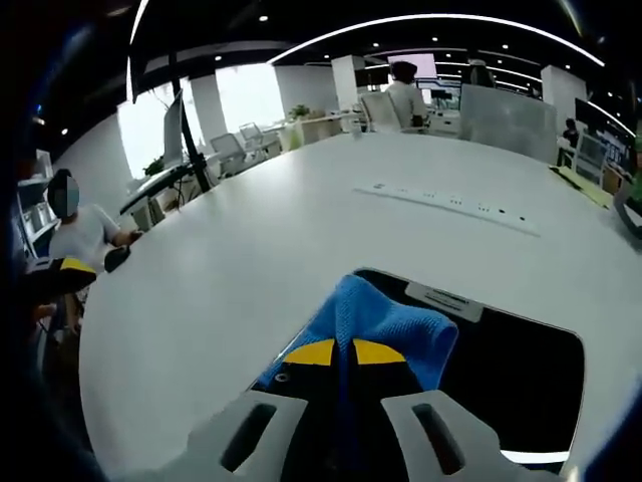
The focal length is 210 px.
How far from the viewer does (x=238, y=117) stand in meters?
4.146

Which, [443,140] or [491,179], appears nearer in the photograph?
[491,179]

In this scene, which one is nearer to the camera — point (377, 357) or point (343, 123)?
point (377, 357)

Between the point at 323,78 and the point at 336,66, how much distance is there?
0.580 meters

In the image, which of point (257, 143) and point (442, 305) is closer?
point (442, 305)

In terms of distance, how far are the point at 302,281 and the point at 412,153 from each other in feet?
1.540

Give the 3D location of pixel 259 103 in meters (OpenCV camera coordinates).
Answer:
(-1.789, -3.596, 4.310)

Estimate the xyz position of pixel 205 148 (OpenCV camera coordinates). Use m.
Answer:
(-2.905, -2.271, 3.956)

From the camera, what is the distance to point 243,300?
178 millimetres

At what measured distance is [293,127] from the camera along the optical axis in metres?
3.644

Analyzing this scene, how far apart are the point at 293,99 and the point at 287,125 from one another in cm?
191.8

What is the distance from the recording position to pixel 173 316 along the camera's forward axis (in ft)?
0.551

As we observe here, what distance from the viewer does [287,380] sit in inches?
2.73

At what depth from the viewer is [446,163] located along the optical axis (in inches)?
15.67

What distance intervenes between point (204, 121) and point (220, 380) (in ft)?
17.979

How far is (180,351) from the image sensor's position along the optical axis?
5.30 inches

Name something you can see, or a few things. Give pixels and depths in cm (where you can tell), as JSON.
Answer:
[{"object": "blue cloth", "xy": [387, 323], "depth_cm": 10.9}, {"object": "mirror", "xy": [512, 367]}]

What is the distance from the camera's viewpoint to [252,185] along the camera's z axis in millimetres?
454
